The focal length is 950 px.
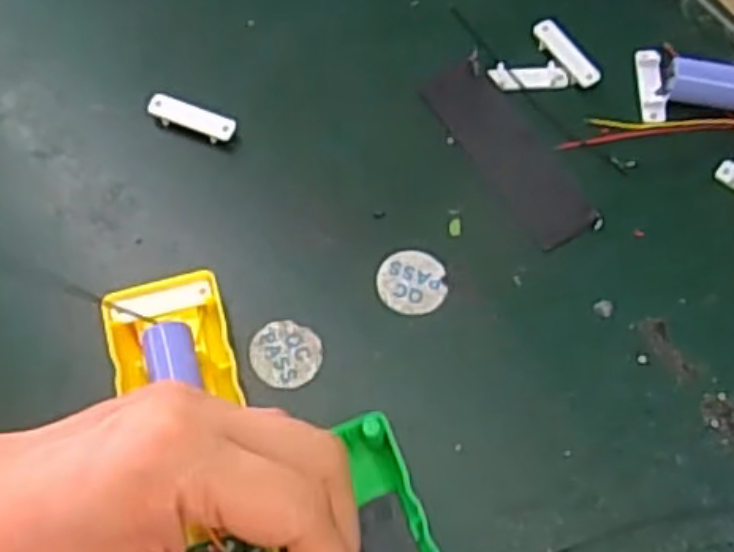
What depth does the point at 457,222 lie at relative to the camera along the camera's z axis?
384 millimetres

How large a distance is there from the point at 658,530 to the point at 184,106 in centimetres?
24.9

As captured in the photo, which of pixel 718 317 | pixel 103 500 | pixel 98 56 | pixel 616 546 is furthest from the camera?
pixel 98 56

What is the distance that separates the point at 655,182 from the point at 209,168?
18.7 cm

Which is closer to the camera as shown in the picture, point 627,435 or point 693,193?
point 627,435

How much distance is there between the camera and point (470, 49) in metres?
0.416

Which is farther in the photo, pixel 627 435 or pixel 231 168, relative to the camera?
pixel 231 168

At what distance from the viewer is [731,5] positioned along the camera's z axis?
43.0 cm

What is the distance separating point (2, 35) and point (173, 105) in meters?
0.094

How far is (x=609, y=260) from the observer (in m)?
0.378

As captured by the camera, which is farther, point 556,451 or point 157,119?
point 157,119

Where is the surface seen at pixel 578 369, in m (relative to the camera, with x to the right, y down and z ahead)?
(0.081, 0.036, 0.359)

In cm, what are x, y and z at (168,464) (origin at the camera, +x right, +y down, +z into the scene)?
(-4.8, 4.5, 22.8)

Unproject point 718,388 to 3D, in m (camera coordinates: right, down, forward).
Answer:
(0.134, 0.043, 0.356)

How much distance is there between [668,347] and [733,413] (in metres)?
0.034

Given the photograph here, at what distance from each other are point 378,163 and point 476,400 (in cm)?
10.9

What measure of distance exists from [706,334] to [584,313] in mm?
48

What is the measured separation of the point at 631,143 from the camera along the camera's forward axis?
1.316ft

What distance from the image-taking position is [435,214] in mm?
386

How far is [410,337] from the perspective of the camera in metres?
0.363

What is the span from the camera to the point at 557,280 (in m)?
0.374

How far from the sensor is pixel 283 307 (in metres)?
0.370

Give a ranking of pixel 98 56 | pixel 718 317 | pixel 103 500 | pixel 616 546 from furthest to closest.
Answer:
pixel 98 56 → pixel 718 317 → pixel 616 546 → pixel 103 500
